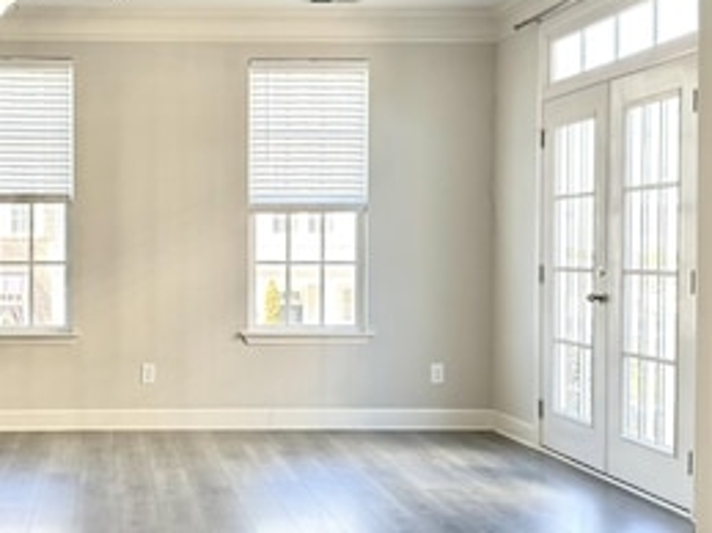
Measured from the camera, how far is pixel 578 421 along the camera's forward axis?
21.7ft

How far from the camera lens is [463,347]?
780 cm

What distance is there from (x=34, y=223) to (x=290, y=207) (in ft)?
5.92

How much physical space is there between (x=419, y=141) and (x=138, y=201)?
2035 mm

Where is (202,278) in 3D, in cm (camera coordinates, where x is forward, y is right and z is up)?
(736, -109, -9)

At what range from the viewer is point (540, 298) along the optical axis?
7077 mm

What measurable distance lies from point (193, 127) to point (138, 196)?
0.62m

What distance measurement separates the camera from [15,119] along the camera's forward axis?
7.00 metres

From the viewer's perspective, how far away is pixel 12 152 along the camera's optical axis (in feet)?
23.0

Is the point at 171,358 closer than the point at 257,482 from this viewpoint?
No

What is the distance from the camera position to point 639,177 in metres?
5.94

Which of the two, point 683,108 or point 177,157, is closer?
point 683,108

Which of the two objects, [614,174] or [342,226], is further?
[342,226]

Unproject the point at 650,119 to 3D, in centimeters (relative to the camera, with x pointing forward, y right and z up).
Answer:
(583, 147, 76)

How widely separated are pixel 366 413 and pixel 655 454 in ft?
7.70

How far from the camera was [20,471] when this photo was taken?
5.80 meters

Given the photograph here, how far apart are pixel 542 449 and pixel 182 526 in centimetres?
298

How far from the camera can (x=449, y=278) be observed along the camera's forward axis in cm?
778

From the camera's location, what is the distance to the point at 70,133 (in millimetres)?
7100

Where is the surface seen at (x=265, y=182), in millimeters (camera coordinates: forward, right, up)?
(7452, -649, 591)

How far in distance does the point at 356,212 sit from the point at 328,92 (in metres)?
0.88
